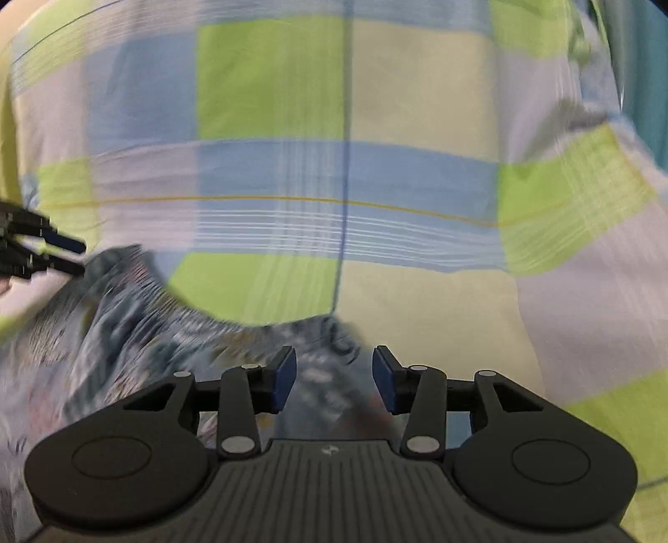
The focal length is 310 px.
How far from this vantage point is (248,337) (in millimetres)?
194

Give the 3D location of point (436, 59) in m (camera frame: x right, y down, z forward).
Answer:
(0.103, -0.218, 0.239)

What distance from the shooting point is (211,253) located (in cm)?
30.2

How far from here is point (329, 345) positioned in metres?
0.19

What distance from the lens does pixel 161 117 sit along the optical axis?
0.28m

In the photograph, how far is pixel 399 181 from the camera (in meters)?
0.30

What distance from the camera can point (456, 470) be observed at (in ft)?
0.16

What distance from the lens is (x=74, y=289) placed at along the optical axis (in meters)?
0.25

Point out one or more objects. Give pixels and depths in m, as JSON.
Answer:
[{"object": "bedsheet", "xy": [375, 188], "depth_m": 0.308}]

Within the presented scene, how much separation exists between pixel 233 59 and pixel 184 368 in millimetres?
297

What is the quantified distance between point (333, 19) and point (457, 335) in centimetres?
31.5

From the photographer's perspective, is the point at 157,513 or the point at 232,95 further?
the point at 232,95

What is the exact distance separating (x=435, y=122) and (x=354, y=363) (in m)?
0.24

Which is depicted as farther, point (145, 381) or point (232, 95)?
point (232, 95)

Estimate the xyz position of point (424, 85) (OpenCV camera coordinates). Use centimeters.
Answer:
(9.1, -19.3, 25.5)

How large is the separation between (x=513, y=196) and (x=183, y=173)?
1.186 feet

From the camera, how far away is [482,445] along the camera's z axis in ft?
0.17

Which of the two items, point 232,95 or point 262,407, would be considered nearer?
point 262,407
